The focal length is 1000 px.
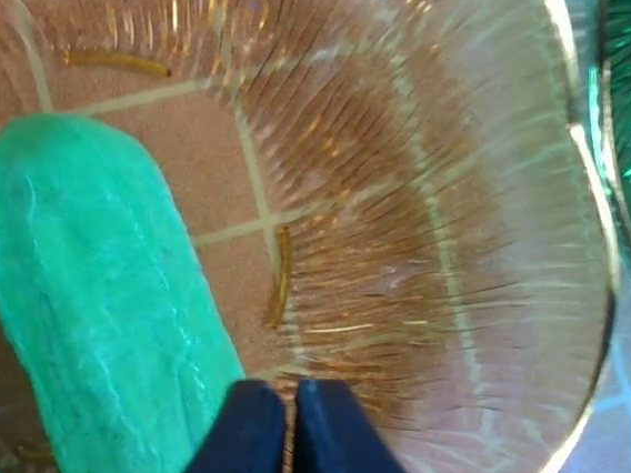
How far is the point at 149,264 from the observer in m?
0.206

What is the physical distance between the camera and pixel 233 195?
25.6cm

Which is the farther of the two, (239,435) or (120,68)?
(120,68)

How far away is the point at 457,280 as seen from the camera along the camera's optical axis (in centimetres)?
26.9

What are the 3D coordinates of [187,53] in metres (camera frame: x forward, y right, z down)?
(0.249, -0.032, -0.046)

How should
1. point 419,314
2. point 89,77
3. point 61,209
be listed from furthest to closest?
point 419,314, point 89,77, point 61,209

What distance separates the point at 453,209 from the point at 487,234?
0.036ft

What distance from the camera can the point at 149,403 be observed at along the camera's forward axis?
0.206m

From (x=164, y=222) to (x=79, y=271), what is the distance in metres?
0.022

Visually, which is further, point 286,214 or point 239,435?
point 286,214

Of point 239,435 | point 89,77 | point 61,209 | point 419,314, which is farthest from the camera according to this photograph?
point 419,314

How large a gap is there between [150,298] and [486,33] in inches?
4.26

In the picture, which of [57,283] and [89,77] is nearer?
[57,283]

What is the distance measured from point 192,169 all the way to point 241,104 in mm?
21

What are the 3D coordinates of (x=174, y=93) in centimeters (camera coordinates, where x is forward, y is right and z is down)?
(24.9, -3.5, -3.6)

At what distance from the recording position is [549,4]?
9.50 inches

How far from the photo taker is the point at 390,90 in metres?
0.263

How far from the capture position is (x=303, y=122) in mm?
261

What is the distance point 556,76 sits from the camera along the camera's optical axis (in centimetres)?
24.9

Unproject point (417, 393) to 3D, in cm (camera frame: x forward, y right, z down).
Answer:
(26.9, 2.7, 4.2)

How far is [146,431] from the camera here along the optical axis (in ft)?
0.679

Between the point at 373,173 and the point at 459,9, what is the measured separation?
4.8 cm

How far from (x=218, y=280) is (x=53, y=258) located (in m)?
0.063
